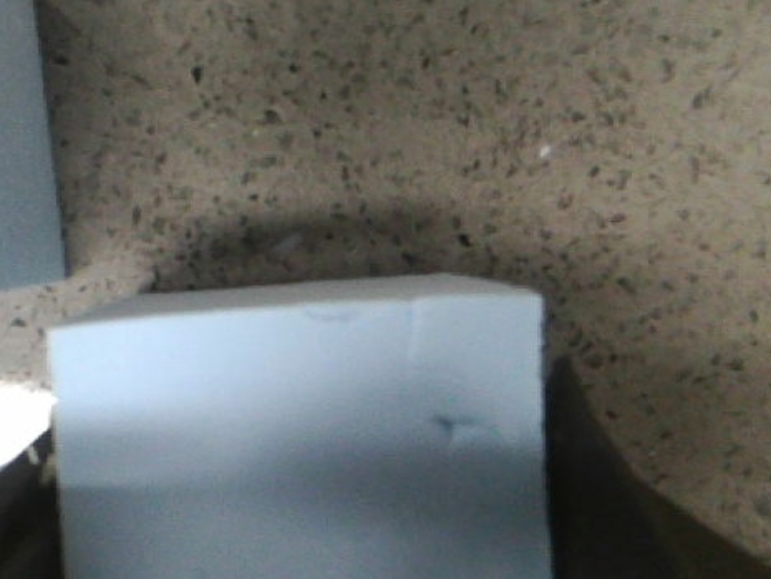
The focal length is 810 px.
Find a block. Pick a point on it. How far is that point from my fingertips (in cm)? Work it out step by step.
Where the fingertips would meet: at (305, 483), depth ≈ 11.7 cm
Block: at (302, 465), depth ≈ 10.0 cm
Ahead = object depth − fingertip depth = 10.0 − 11.7 = -1.7 cm
Right of the fingertips ≈ -0.1 cm
Down from the fingertips ≈ -0.7 cm
Straight-line distance = √(ahead² + right² + down²) = √((-1.7)² + (-0.1)² + (-0.7)²) = 1.8 cm
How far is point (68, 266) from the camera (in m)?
0.158
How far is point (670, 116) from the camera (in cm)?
15.9
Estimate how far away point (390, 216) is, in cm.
15.9
